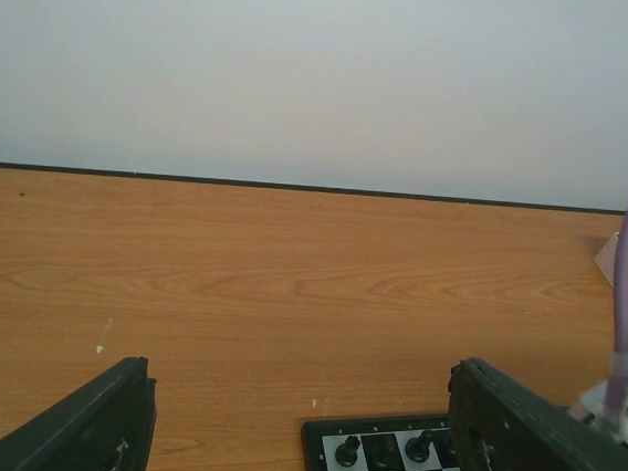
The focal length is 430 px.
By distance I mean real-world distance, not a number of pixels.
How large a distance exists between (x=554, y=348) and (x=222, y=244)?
1.341 ft

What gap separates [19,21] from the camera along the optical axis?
1.612 ft

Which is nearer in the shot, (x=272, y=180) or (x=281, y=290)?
(x=281, y=290)

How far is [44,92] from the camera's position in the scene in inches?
21.60

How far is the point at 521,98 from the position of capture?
2.129 feet

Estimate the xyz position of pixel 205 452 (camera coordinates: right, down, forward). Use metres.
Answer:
(-0.088, 0.176, 0.347)

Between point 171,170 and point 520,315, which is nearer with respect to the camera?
point 520,315

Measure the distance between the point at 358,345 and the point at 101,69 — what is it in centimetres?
46.6

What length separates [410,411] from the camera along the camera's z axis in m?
0.411

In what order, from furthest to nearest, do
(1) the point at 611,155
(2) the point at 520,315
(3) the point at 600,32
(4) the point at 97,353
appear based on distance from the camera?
(1) the point at 611,155 → (3) the point at 600,32 → (2) the point at 520,315 → (4) the point at 97,353

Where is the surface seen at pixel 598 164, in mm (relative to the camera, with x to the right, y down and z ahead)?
(489, -123, 753)

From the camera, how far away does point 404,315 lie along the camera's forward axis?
50.1cm

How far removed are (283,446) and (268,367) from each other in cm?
7.6

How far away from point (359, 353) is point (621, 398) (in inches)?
9.40

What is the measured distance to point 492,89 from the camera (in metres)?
0.631

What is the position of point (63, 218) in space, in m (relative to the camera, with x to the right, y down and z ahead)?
(-0.308, -0.021, 0.517)

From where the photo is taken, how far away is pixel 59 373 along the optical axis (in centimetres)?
37.2

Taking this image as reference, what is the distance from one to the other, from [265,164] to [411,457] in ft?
1.481

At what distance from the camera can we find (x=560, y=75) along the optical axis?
2.069 feet

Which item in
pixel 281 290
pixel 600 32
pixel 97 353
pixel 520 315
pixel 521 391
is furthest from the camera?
pixel 600 32

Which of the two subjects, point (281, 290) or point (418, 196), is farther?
point (418, 196)

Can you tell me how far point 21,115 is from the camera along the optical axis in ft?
1.858

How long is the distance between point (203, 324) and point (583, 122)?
25.67 inches
